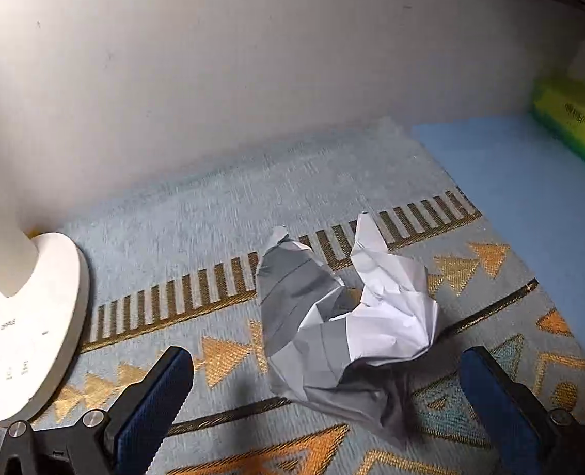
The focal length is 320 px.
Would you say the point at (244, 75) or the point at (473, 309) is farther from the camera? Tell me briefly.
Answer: The point at (244, 75) is further.
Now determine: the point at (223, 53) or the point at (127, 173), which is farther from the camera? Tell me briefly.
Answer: The point at (127, 173) is deeper.
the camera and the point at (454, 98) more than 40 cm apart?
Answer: No
